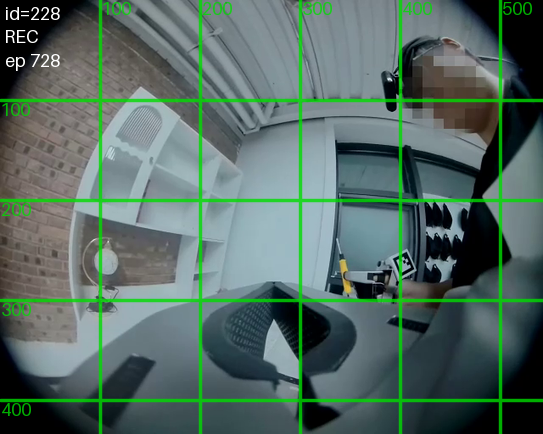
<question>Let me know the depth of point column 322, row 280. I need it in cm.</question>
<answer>86.4 cm</answer>
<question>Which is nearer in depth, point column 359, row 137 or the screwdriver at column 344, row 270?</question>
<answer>the screwdriver at column 344, row 270</answer>
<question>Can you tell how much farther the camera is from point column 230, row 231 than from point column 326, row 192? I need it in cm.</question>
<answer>27.2 cm</answer>
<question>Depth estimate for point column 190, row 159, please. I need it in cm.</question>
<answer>91.3 cm</answer>
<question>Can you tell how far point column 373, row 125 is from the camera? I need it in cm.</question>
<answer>97.7 cm</answer>
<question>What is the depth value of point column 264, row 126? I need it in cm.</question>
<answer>155.4 cm</answer>
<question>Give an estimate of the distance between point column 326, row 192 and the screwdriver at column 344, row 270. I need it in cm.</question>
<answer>83.3 cm</answer>
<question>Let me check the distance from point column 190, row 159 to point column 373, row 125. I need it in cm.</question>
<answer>185.8 cm</answer>
